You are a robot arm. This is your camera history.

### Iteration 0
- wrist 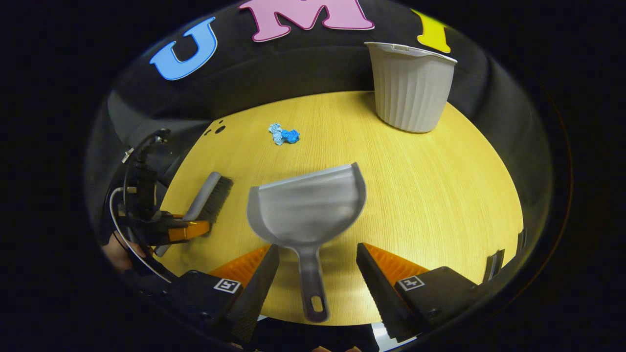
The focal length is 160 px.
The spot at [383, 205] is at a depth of 8.9 in.
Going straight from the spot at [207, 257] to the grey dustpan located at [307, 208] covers 9.5 in.

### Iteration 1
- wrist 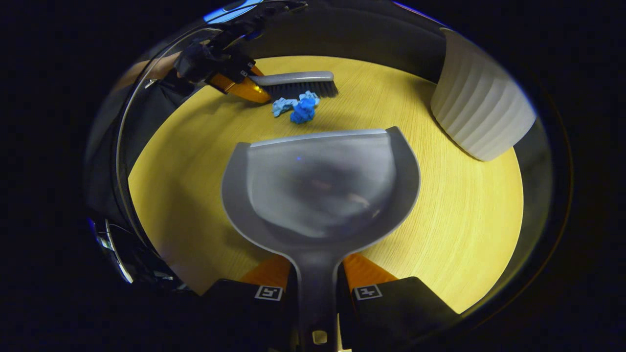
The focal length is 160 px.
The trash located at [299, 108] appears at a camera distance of 8.4 in.
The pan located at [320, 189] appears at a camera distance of 6.6 in.

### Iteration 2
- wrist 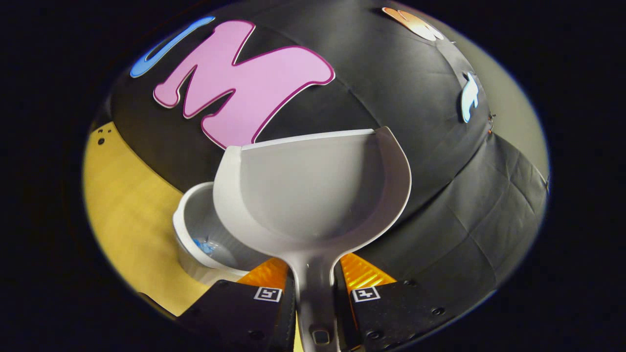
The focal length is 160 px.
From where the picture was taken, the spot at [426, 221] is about 17.7 in away.
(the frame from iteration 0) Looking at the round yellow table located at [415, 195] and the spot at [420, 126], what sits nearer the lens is the round yellow table located at [415, 195].

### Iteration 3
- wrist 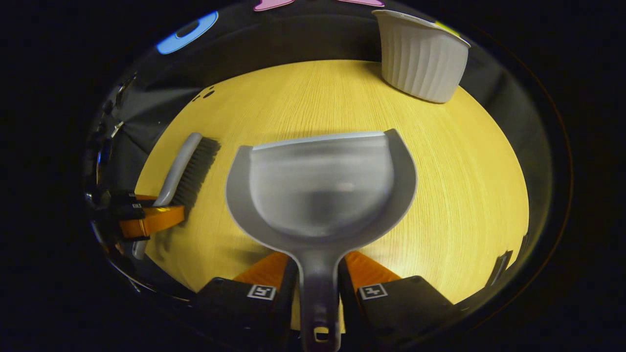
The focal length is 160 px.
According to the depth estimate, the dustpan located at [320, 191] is 6.3 in from the camera.
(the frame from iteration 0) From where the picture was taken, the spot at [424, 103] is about 8.8 in away.
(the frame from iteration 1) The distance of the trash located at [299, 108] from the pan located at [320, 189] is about 5.8 in.
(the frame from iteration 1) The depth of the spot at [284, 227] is 6.1 in.
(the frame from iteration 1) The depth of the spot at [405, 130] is 8.1 in.
